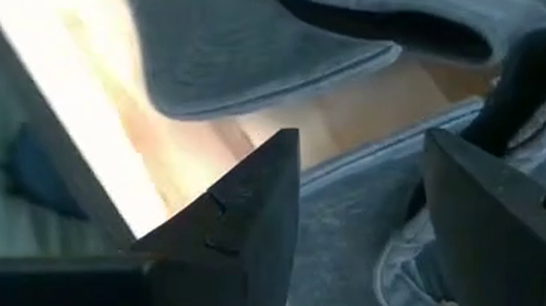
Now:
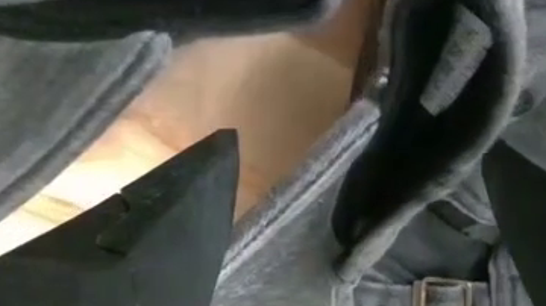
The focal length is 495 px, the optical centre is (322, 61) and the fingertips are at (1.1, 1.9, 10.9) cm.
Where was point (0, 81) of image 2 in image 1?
[292, 41]
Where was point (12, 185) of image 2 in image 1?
[275, 93]
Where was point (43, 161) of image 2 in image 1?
[299, 86]
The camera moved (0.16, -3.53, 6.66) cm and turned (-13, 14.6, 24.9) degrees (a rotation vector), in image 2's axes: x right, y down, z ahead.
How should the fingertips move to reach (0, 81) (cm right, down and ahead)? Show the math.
Match in image 1: (292, 41)
Lens distortion: small
With the camera's turn undone = (292, 41) rotated by (13, -14.6, -24.9) degrees = (129, -31)
Shift in x = 129 - 0 = 129 px
Pixels from centre = 129 - 322 = -193 px
Depth = (focal length × move right - pixels from centre × move ahead) / shift = (495 × 0.16 - (-193) × 6.66) / 129 = (79.2 - (-1285.38)) / 129 = 1364.58 / 129 = 10.6 cm
Right of the camera = (x - centre x) × depth / focal length = (0 - 322) × 10.6 / 495 = -6.9 cm
Down from the camera = (y - centre y) × depth / focal length = (81 - 61) × 10.6 / 495 = 0.4 cm
Offset = (right, down, depth) - fingertips = (-6.9, 0.4, 10.6) - (1.1, 1.9, 10.9) = (-8.0, -1.5, -0.3) cm
Is that point where the fingertips would close? no
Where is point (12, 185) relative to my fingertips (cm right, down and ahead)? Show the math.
Match in image 1: (275, 93)
Lens distortion: small
With the camera's turn undone = (275, 93) rotated by (13, -14.6, -24.9) degrees = (139, 28)
Shift in y = 28 - 185 = -157 px
Pixels from centre = 28 - 61 = -33 px
Depth = (focal length × move down - pixels from centre × move ahead) / shift = (495 × (-3.53) - (-33) × 6.66) / (-157) = (-1747.35 - (-219.78)) / (-157) = -1527.57 / (-157) = 9.7 cm
Right of the camera = (x - centre x) × depth / focal length = (12 - 322) × 9.7 / 495 = -6.1 cm
Down from the camera = (y - centre y) × depth / focal length = (185 - 61) × 9.7 / 495 = 2.4 cm
Offset = (right, down, depth) - fingertips = (-6.1, 2.4, 9.7) - (1.1, 1.9, 10.9) = (-7.2, 0.5, -1.2) cm
Is that point where the fingertips would close? no
